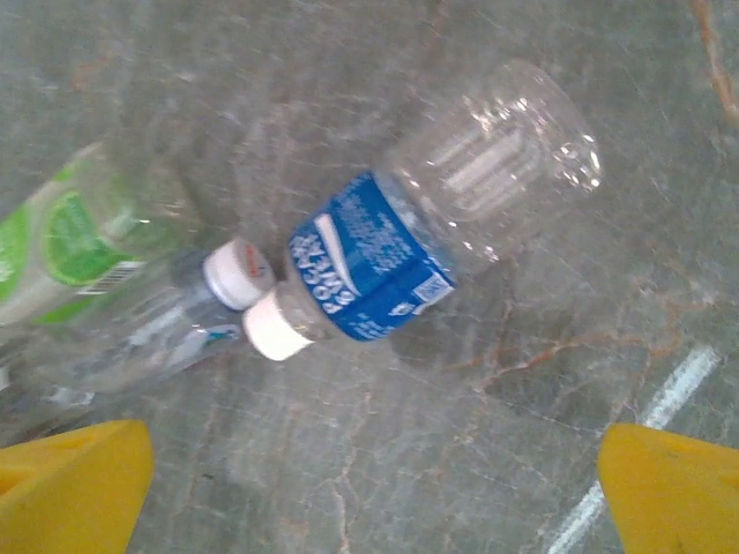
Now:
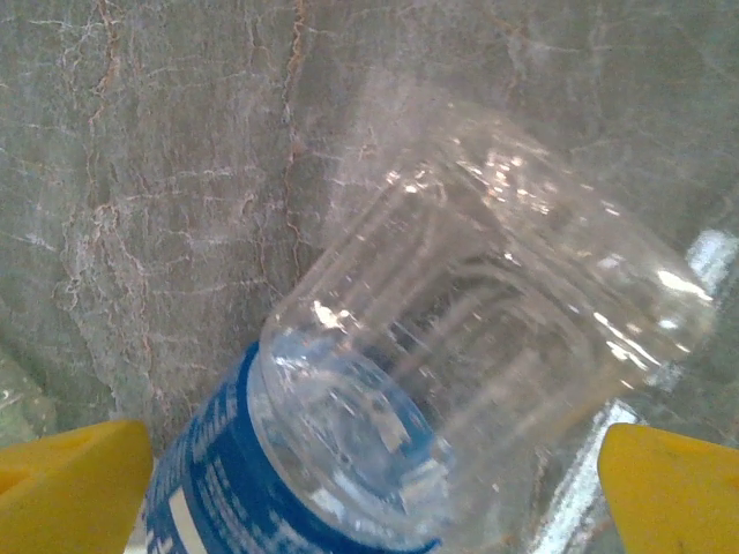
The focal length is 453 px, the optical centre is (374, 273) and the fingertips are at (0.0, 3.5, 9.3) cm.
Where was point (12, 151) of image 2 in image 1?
[238, 63]
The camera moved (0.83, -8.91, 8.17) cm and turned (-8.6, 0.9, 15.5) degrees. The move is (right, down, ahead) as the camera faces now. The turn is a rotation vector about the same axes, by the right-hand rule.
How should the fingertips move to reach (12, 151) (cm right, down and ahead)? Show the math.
Match in image 1: (238, 63)
Lens distortion: small
Corrected for the turn = (238, 63) rotated by (8.6, -0.9, -15.5) degrees = (154, 24)
Shift in x = 154 − 12 = 142 px
Pixels from centre = 154 − 374 = -220 px
Depth = (focal length × move right − pixels from centre × move ahead) / shift = (453 × 0.83 − (-220) × 8.17) / 142 = (375.99 − (-1797.4)) / 142 = 2173.39 / 142 = 15.3 cm
Right of the camera ≈ -12.4 cm
Down from the camera ≈ -4.2 cm
Offset = (right, down, depth) − fingertips = (-12.4, -4.2, 15.3) − (0.0, 3.5, 9.3) = (-12.4, -7.7, 6.0) cm
If I closed now, would that point be between the fingertips? no
